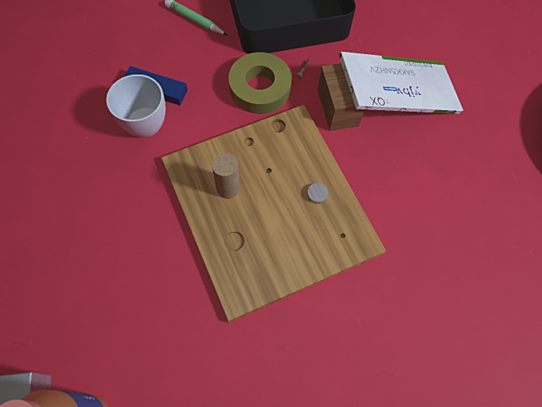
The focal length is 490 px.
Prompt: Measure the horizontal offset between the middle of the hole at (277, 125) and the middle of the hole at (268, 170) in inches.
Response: 2.1 inches

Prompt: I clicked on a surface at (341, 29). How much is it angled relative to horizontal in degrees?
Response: 90°

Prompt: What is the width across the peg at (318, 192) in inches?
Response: 0.8 inches

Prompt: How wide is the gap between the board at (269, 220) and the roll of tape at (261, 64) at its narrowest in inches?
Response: 0.4 inches

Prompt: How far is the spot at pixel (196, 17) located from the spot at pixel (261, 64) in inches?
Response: 4.2 inches

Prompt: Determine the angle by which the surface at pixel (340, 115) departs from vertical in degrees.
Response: 0°

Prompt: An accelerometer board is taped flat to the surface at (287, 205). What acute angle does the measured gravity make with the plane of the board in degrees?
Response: 90°

